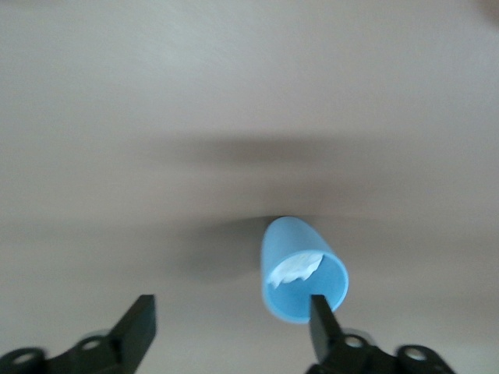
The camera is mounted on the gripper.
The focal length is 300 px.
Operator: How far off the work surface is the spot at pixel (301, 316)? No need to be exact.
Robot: It's 10 centimeters up.
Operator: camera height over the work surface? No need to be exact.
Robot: It's 33 centimeters up.
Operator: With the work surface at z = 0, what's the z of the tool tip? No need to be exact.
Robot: The drop is 20 centimeters.
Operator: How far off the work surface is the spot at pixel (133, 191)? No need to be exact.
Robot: It's 0 centimeters up.
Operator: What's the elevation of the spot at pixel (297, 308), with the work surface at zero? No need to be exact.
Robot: It's 9 centimeters up.
